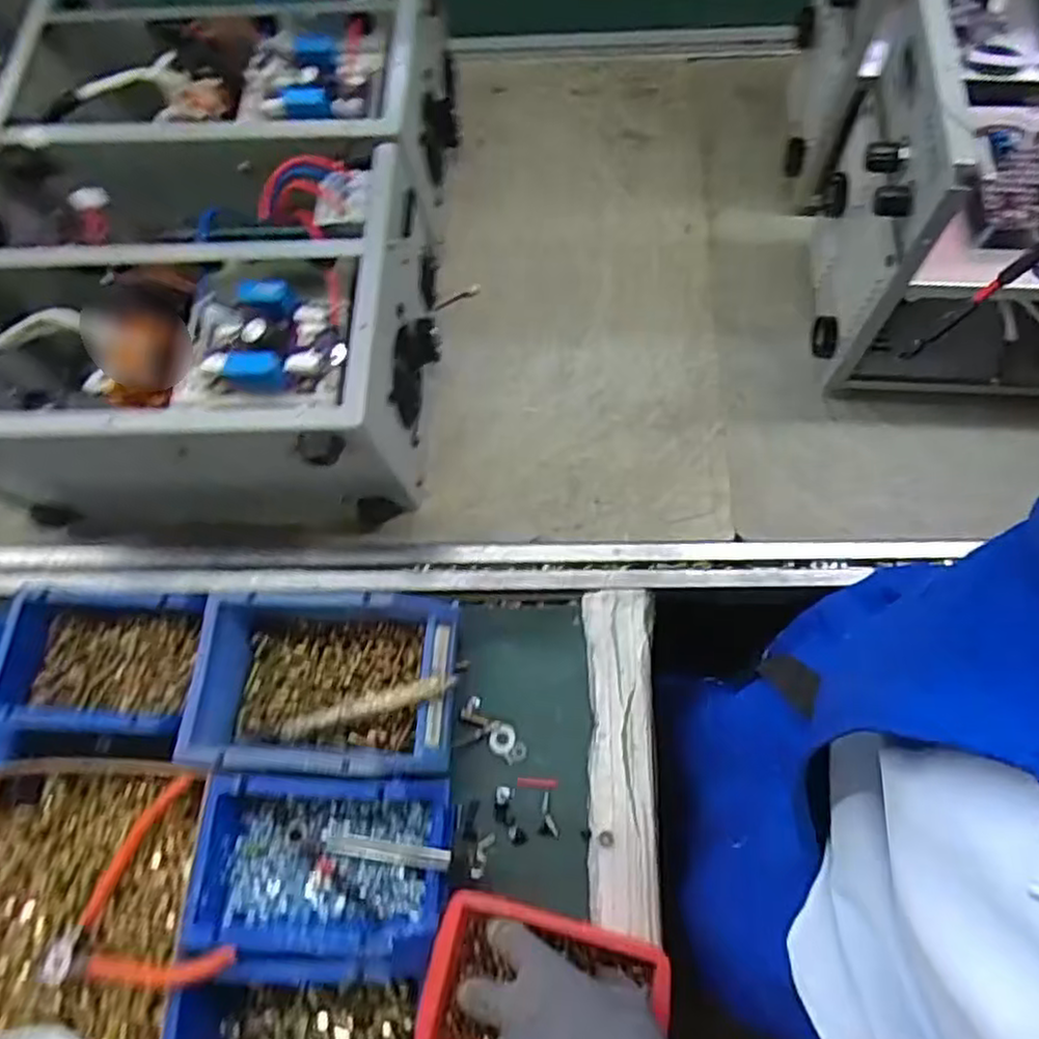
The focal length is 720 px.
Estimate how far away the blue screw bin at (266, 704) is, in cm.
54.5
